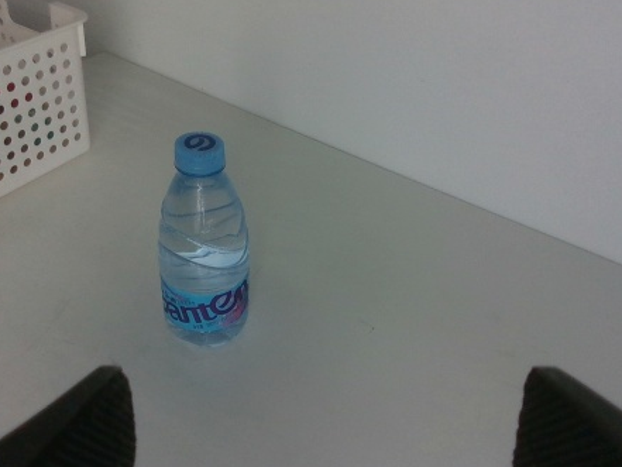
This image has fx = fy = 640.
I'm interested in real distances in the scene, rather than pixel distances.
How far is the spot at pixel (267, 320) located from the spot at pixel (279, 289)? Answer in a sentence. As the crow flies, the spot at pixel (267, 320) to the spot at pixel (279, 289) is 3.8 cm.
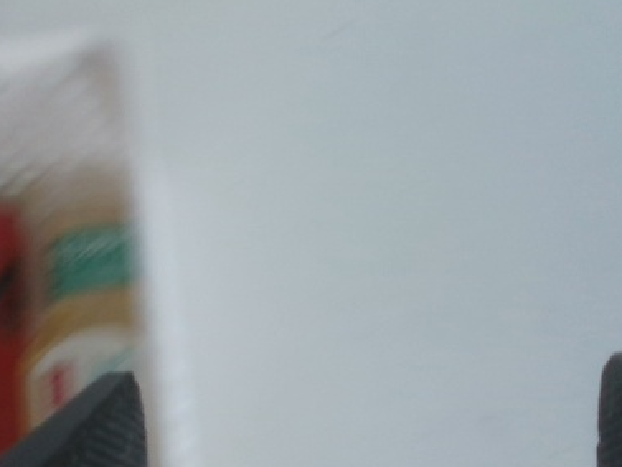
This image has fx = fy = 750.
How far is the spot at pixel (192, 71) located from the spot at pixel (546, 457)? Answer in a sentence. As the crow flies, the spot at pixel (192, 71) to the spot at pixel (546, 457) is 28.2 cm.
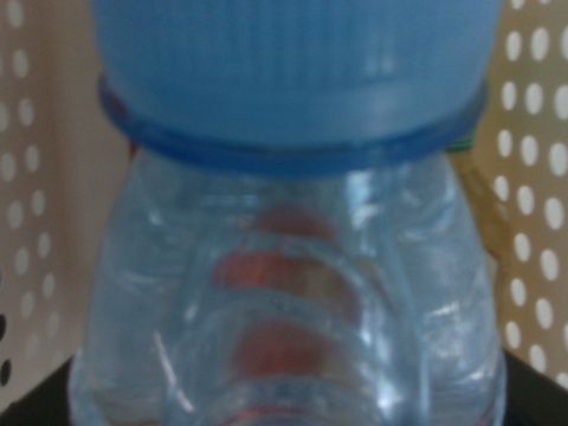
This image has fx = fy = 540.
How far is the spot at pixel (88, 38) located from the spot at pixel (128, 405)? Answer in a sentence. As the crow flies, the spot at pixel (88, 38) to the spot at pixel (128, 405) is 14.5 cm.
